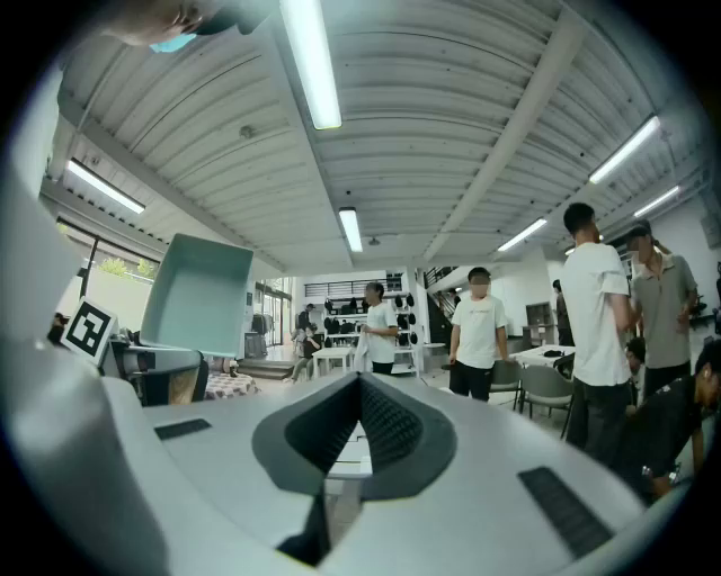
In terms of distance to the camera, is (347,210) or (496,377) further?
(347,210)

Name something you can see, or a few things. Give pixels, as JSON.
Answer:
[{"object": "pan", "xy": [201, 298]}]

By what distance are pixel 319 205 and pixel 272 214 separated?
0.793m

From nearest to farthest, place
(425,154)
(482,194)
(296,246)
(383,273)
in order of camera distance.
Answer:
(425,154), (482,194), (296,246), (383,273)

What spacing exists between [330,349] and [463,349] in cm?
253.2

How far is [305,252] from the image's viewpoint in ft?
12.522

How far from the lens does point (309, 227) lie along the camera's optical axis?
9.356 feet

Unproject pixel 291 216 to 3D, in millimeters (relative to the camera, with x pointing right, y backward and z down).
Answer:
(-1131, -2488, -1139)

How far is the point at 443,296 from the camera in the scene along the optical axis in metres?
5.180

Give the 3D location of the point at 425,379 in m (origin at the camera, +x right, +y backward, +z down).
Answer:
(1.311, -3.156, 1.913)

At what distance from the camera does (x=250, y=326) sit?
485.7cm

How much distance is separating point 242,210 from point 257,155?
44.14 inches

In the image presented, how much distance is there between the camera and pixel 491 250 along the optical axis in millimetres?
3922

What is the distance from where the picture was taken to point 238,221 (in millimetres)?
2387

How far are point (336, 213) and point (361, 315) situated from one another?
7.413ft

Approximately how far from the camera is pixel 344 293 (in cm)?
484.9

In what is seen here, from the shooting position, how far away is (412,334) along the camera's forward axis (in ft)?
11.620
